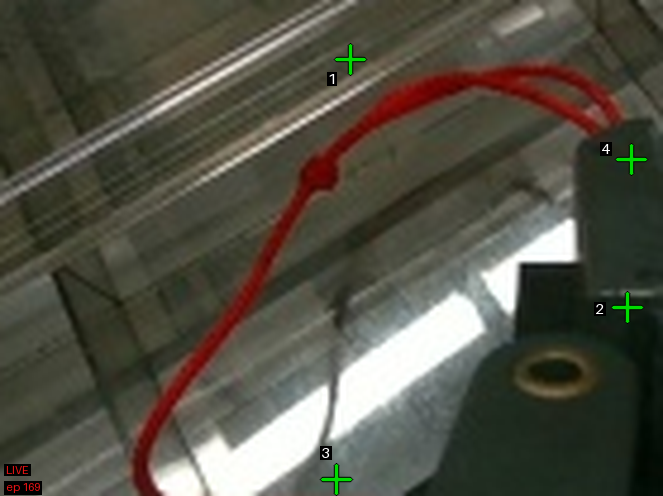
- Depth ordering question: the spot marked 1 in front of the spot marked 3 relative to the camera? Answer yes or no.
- yes
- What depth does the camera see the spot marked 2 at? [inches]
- 3.1 in
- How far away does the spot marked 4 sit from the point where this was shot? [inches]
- 4.0 in
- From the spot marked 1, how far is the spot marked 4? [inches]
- 1.2 in
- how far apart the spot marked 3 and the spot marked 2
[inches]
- 4.9 in
